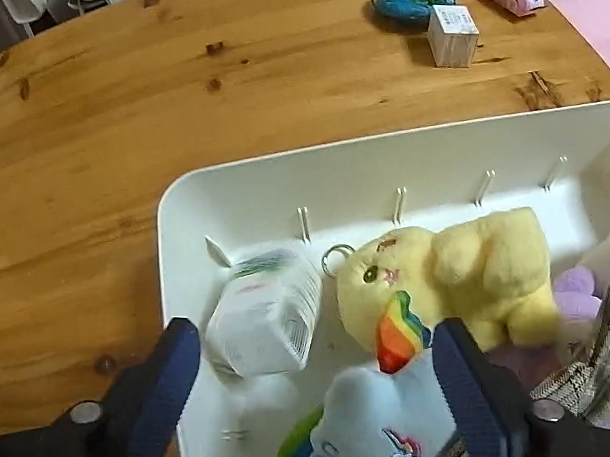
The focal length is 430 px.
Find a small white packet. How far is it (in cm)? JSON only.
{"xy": [269, 314], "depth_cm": 19.9}
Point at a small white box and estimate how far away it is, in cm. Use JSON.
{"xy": [454, 35], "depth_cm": 30.1}
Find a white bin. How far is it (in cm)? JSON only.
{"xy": [199, 223], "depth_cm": 21.5}
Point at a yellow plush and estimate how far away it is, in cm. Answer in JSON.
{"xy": [458, 279], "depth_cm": 17.4}
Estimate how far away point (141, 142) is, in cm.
31.4
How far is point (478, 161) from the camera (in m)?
0.23
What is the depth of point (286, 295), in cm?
21.0
